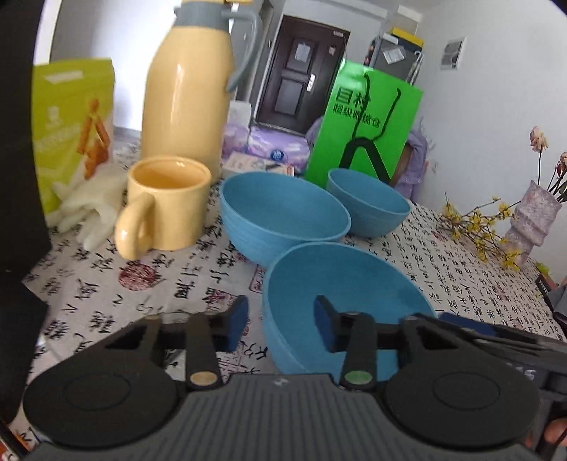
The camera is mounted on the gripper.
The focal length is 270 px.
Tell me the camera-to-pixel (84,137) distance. Approximately 0.271 metres.
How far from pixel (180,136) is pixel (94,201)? 0.152 metres or so.
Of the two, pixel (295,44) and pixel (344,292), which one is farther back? Pixel (295,44), I'd say.
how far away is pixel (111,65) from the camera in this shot Looks like 0.278 metres.
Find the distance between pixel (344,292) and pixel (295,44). Around 4.842 metres, point to point.
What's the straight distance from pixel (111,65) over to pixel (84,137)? They're about 0.125 metres apart.
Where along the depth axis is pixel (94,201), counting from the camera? 0.255 metres.
